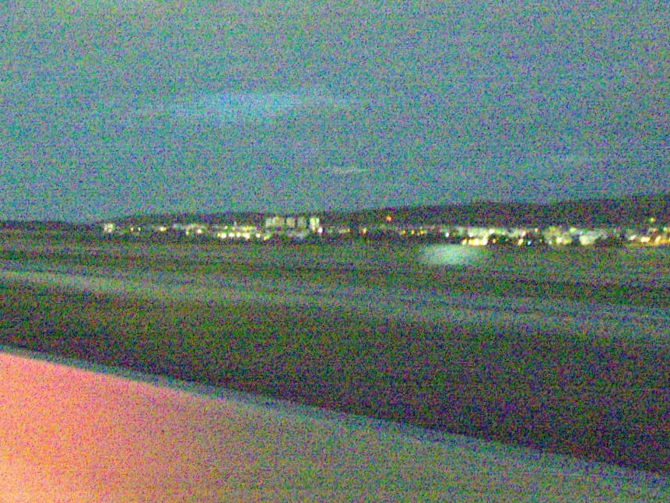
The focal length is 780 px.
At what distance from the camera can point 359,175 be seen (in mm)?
28747

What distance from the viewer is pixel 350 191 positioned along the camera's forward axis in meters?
28.9

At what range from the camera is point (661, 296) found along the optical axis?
2039 cm

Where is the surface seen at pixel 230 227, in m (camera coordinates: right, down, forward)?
(-0.60, -0.13, 4.39)

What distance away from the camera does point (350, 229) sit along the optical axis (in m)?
28.9

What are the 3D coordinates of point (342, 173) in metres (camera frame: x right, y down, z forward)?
(0.19, -2.88, 29.33)

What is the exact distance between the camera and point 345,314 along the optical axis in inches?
589

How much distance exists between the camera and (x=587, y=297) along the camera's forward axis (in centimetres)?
2134

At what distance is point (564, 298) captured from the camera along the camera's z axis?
21.6m

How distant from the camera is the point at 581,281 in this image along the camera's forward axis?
21.5m

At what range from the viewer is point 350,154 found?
28880 mm
